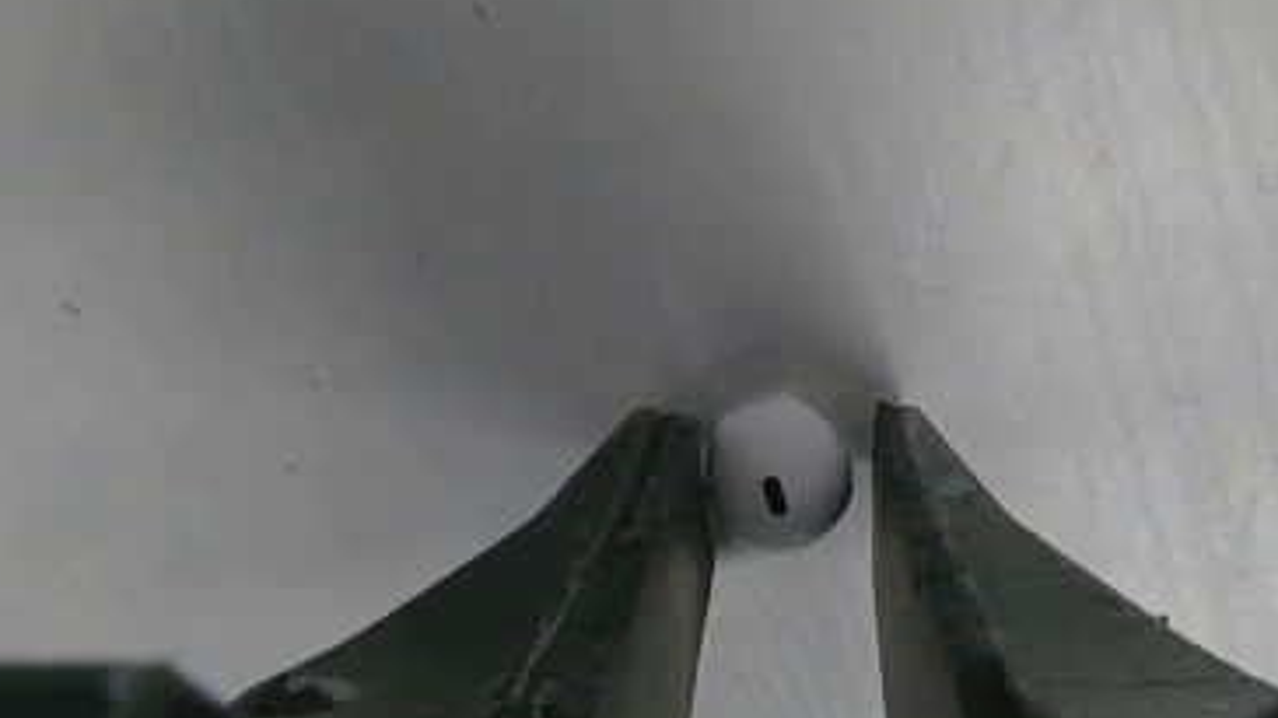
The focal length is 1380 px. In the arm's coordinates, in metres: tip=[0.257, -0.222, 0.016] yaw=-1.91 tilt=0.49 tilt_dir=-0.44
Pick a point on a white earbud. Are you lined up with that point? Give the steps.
White earbud: pixel (775, 453)
Spot straight below the gripper: (783, 432)
Error right in the image ≈ -0.002 m
Error up in the image ≈ 0.002 m
Image right, in the arm's axes = (cos(yaw), sin(yaw)) = (cos(-1.91), sin(-1.91)) = (-0.333, -0.943)
Image up, in the arm's axes = (-sin(yaw), cos(yaw)) = (0.943, -0.333)
Move = error right · image right + error up · image up = -0.002 · (-0.333, -0.943) + 0.002 · (0.943, -0.333) = (0.003, 0.001) m
Goal = tip + move = (0.257, -0.222) + (0.003, 0.001) = (0.260, -0.221) m
Distance to move = √(0.003² + 0.001²) = 0.003 m
Lined up (within 0.02 m)? 0.003 < 0.02, so yes
